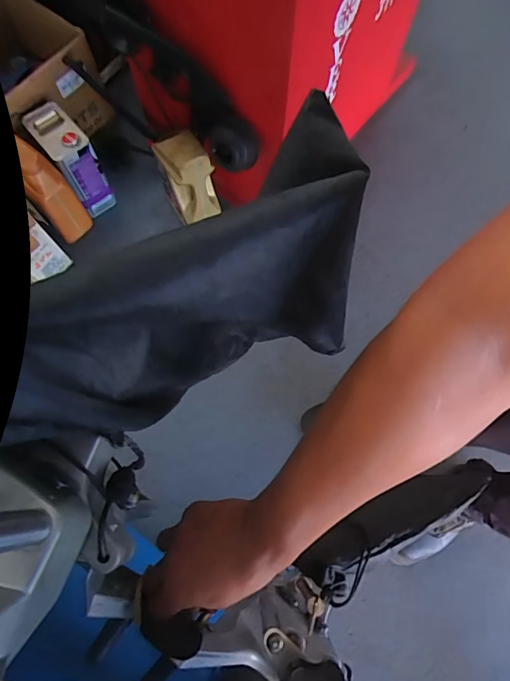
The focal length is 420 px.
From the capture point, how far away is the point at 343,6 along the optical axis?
0.83 metres

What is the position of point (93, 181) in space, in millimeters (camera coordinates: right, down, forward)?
(-450, -442, 1178)

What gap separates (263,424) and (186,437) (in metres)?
0.20

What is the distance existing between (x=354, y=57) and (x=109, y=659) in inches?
48.28

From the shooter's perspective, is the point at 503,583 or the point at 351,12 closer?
the point at 351,12

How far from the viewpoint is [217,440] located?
1074 mm

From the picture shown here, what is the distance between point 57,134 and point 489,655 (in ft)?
5.39

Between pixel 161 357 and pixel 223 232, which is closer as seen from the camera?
pixel 223 232

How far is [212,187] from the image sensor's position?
118.2cm

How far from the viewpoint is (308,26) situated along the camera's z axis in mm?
852

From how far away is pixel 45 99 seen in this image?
115.6 cm

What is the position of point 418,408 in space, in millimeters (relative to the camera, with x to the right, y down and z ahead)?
(98, 41, 255)

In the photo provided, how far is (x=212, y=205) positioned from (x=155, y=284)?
104.0cm

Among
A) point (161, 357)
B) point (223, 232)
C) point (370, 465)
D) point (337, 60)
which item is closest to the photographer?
point (223, 232)

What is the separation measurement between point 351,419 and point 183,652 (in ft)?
0.91

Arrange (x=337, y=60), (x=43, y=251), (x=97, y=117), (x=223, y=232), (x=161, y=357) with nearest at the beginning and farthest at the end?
(x=223, y=232), (x=161, y=357), (x=337, y=60), (x=43, y=251), (x=97, y=117)

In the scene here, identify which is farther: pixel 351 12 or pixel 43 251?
pixel 43 251

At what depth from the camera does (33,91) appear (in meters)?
1.13

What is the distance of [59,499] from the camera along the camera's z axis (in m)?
0.28

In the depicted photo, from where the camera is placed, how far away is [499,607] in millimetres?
974

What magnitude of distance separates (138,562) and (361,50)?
1259 mm

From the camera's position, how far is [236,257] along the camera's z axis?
9.70 inches

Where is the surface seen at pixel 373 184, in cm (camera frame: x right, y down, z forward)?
(36.9, -48.4, 131.6)
